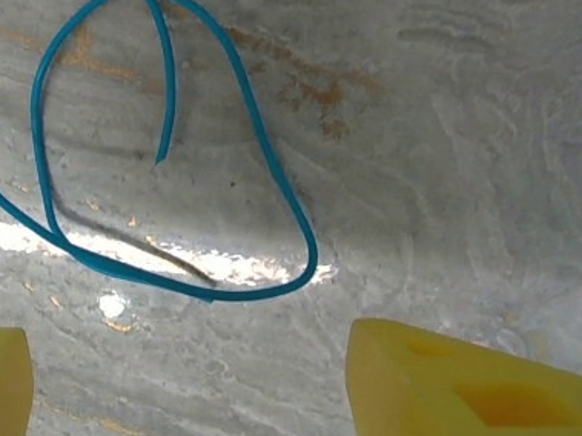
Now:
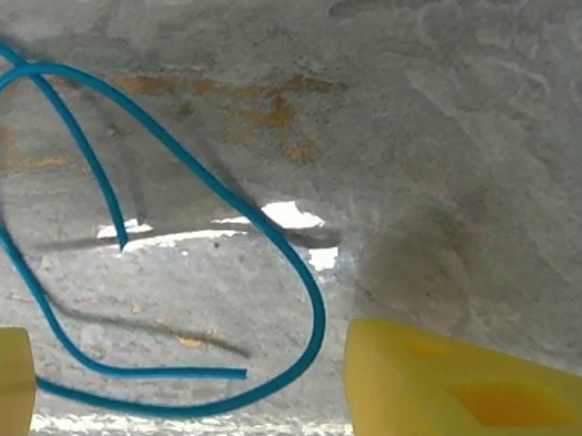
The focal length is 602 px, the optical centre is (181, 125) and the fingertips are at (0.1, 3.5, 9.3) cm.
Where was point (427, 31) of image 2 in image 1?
[457, 71]
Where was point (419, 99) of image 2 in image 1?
[433, 116]
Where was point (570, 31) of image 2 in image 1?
[542, 103]
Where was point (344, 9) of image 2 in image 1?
[408, 35]
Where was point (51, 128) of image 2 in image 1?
[134, 44]
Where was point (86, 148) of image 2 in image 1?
[171, 71]
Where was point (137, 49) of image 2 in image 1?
[241, 7]
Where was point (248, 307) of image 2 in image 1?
[233, 245]
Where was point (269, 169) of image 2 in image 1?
[303, 135]
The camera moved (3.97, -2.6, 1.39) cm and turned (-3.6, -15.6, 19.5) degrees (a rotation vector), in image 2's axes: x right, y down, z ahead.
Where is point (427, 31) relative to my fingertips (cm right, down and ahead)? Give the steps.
Same point in image 1: (457, 71)
Lens distortion: small
Without the rotation = (457, 71) rotated by (3.6, 15.6, -19.5) degrees = (641, -119)
Shift in x = 641 - 427 = 214 px
Pixels from centre = 641 - 181 = 460 px
Depth = (focal length * move right - pixels from centre * move ahead) / shift = (602 * 3.97 - 460 * 1.39) / 214 = (2389.94 - 639.4) / 214 = 1750.54 / 214 = 8.2 cm
Right of the camera = (x - centre x) * depth / focal length = (427 - 181) * 8.2 / 602 = 3.4 cm
Down from the camera = (y - centre y) * depth / focal length = (31 - 125) * 8.2 / 602 = -1.3 cm
From the fingertips = (right, down, depth) - fingertips = (3.4, -1.3, 8.2) - (0.1, 3.5, 9.3) = (3.3, -4.8, -1.1) cm
Between the fingers? no
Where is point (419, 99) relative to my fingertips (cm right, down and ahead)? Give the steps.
Same point in image 1: (433, 116)
Lens distortion: small
Without the rotation = (433, 116) rotated by (3.6, 15.6, -19.5) degrees = (627, -56)
Shift in x = 627 - 419 = 208 px
Pixels from centre = 627 - 181 = 446 px
Depth = (focal length * move right - pixels from centre * move ahead) / shift = (602 * 3.97 - 446 * 1.39) / 208 = (2389.94 - 619.94) / 208 = 1770 / 208 = 8.5 cm
Right of the camera = (x - centre x) * depth / focal length = (419 - 181) * 8.5 / 602 = 3.4 cm
Down from the camera = (y - centre y) * depth / focal length = (99 - 125) * 8.5 / 602 = -0.4 cm
From the fingertips = (right, down, depth) - fingertips = (3.4, -0.4, 8.5) - (0.1, 3.5, 9.3) = (3.3, -3.9, -0.8) cm
Between the fingers? no
